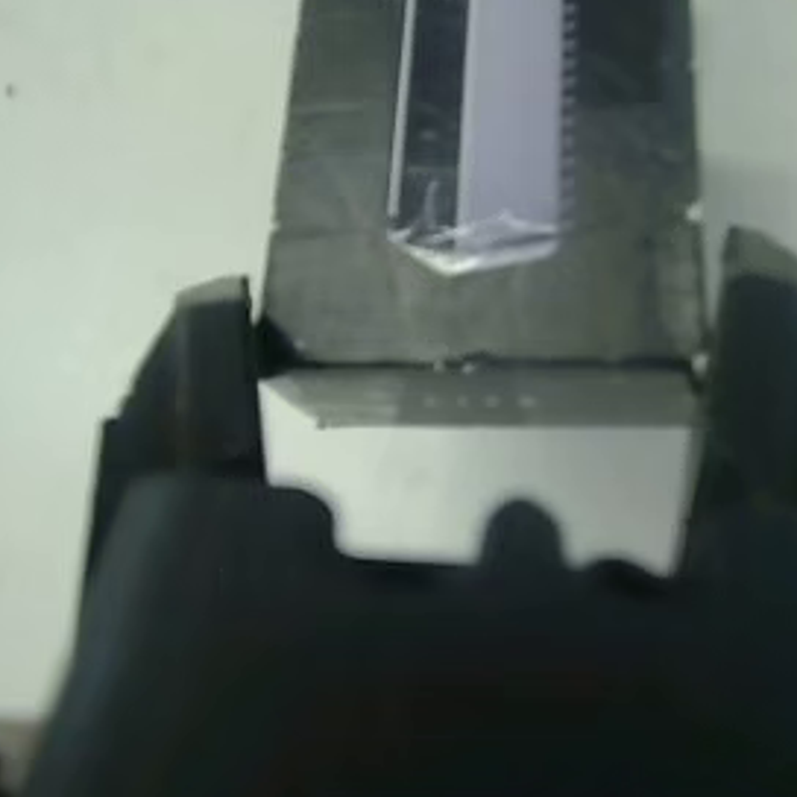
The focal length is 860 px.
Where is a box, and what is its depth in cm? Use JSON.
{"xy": [487, 188], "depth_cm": 11.9}
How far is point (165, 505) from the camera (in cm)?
6.3
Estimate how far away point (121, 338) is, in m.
0.206
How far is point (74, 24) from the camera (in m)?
0.249
